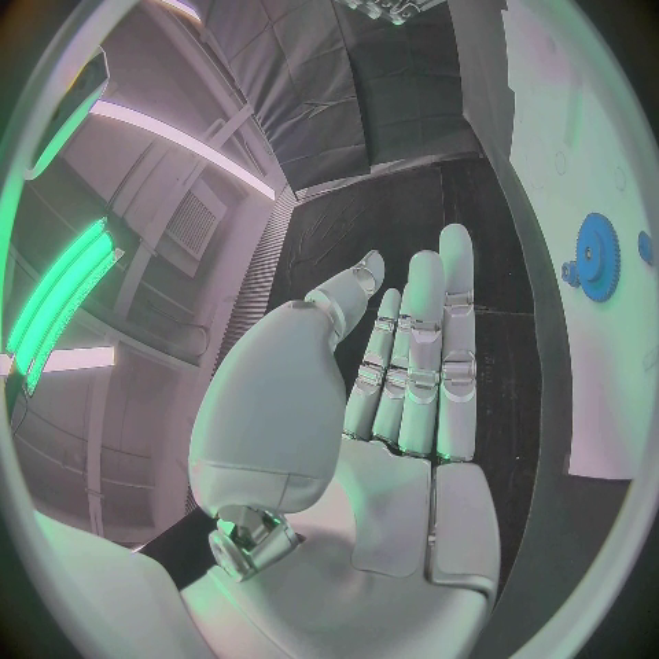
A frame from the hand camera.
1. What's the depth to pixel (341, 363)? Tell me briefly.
Roughly 30.7 in.
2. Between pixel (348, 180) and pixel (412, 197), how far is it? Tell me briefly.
~21.1 in
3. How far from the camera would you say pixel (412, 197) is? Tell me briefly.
Pixel (412, 197) sits about 34.6 in away.
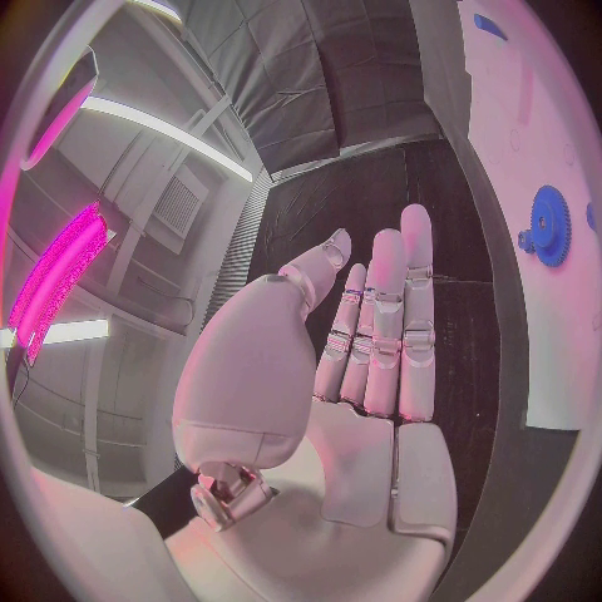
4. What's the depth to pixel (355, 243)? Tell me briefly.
Roughly 31.7 in.
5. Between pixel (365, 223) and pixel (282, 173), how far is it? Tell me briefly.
~38.9 in
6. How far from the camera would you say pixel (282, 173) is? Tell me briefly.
Pixel (282, 173) sits about 54.6 in away.
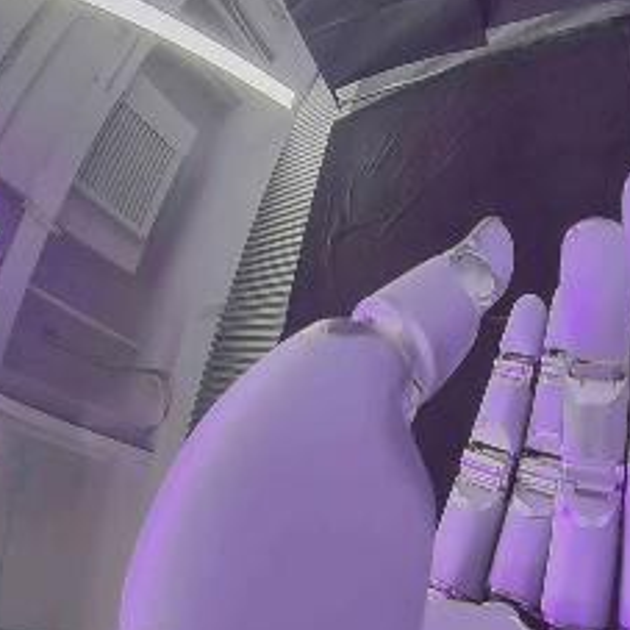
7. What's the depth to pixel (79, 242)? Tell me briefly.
Roughly 65.0 in.
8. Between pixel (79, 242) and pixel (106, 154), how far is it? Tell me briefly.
~14.9 in
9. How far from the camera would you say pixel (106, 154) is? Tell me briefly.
Pixel (106, 154) sits about 68.9 in away.
